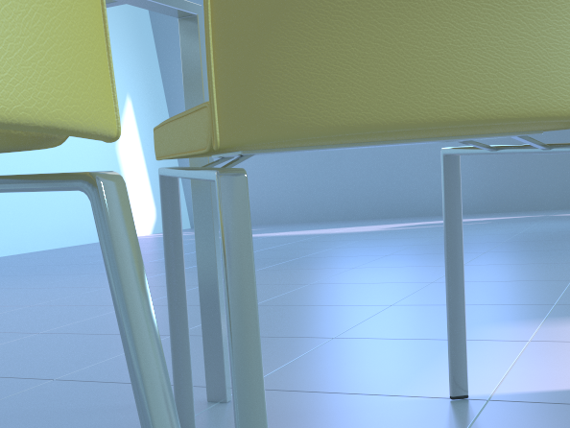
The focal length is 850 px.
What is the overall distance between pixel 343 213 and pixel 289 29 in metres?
5.28

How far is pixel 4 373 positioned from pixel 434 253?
1945 mm

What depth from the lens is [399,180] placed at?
226 inches

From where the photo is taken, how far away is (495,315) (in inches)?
69.0

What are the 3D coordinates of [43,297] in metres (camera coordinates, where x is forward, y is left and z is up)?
(2.57, 0.74, -0.26)

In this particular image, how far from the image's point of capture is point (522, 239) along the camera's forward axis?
11.4 ft

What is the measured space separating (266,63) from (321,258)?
8.55ft

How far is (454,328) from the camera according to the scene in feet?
3.66

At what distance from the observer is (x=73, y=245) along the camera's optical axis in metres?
5.19

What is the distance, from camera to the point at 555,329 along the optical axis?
1563mm

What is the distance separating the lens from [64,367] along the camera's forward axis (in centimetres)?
150

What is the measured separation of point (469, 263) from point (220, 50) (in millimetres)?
2195

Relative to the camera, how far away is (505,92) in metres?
0.67

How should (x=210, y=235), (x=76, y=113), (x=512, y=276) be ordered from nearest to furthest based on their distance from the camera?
(x=76, y=113) → (x=210, y=235) → (x=512, y=276)

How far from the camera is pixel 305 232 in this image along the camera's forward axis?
4.88 meters

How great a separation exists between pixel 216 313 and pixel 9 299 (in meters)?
1.60

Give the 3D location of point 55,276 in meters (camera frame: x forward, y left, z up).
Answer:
(3.23, 0.89, -0.24)

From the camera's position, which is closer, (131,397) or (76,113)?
(76,113)

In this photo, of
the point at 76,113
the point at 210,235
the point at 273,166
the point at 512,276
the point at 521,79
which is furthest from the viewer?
the point at 273,166

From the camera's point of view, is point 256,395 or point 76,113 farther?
point 256,395

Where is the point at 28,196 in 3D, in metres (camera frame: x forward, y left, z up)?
(4.85, 1.49, 0.10)

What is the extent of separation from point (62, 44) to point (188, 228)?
5974 millimetres

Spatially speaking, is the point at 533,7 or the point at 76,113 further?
the point at 533,7
